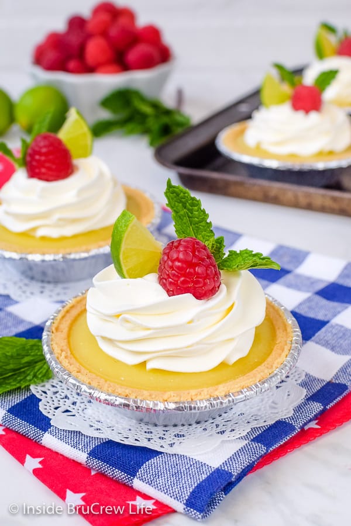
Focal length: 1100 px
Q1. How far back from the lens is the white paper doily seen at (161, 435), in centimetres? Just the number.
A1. 40.1

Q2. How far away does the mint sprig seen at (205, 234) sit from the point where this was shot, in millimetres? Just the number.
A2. 421

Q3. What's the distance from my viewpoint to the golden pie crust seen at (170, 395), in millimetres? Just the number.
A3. 388

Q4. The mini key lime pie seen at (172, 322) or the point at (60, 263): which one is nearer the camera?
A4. mini key lime pie seen at (172, 322)

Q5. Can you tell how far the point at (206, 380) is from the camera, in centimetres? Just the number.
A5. 39.8

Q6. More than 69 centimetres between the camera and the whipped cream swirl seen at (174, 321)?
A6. Nope.

